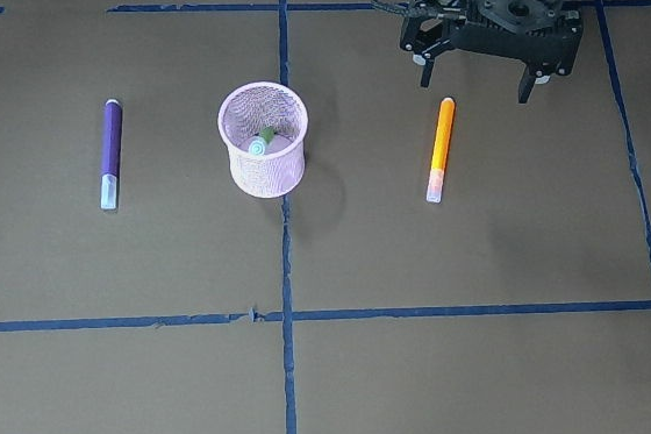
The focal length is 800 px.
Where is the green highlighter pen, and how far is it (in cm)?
(266, 134), 89.4 cm
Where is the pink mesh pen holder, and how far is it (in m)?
(264, 123), 0.901 m
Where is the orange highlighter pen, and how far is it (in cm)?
(445, 120), 93.1 cm
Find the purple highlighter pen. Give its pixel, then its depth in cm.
(112, 149), 89.6 cm
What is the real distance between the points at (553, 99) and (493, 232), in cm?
19.7
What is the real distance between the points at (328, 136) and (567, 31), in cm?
39.8
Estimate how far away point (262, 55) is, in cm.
96.5
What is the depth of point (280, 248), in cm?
86.4
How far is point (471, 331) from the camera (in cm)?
83.9
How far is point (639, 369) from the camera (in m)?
0.832
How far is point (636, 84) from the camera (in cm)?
97.2
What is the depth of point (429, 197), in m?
0.896
